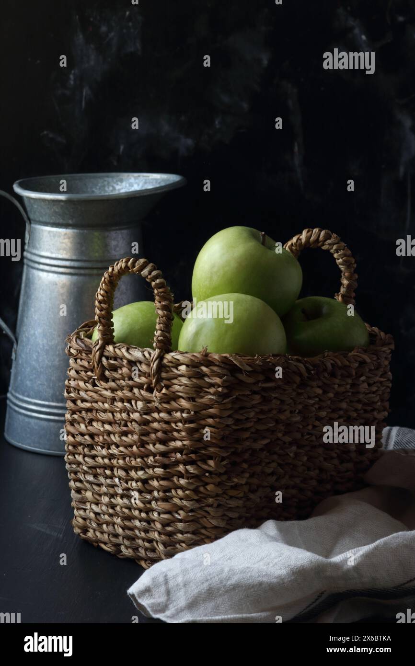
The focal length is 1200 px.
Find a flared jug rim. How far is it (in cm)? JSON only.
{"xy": [93, 186], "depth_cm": 116.9}
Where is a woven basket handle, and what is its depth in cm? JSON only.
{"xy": [108, 316], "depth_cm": 87.9}
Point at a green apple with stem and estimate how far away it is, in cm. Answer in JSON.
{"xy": [247, 269], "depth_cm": 89.1}
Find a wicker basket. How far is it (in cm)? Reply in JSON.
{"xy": [220, 399], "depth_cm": 82.6}
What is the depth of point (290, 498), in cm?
88.6
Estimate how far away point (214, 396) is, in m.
0.826
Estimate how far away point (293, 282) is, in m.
0.906
